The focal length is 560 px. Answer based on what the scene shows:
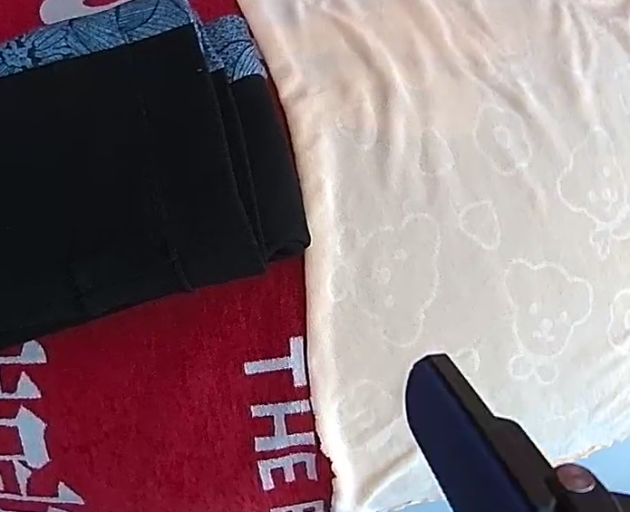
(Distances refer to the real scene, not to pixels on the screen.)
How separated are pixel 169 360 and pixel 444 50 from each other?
0.986 ft

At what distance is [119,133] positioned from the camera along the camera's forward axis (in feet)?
1.008

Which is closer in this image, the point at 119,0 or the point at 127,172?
the point at 127,172

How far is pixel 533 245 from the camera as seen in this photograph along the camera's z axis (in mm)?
372

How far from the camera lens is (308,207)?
1.195 feet

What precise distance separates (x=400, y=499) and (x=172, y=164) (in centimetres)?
28.4

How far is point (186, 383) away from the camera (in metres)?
0.354

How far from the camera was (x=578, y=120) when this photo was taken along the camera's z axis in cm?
38.9

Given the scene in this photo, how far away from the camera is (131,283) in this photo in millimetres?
292

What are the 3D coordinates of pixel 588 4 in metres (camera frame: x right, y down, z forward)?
(0.256, -0.208, 0.416)

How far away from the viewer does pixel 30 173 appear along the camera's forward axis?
29.9 centimetres

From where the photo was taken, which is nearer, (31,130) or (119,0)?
(31,130)

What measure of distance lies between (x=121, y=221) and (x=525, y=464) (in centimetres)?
26.2

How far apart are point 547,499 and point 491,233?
0.311 metres

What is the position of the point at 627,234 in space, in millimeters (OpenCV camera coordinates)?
(242, -10, 378)

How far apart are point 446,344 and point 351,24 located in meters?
0.242

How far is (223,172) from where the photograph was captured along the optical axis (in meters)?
0.310

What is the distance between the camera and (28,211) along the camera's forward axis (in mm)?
295

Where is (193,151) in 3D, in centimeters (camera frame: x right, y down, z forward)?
(-6.9, -6.0, 31.0)

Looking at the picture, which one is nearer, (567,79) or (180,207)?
(180,207)

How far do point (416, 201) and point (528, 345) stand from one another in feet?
0.421
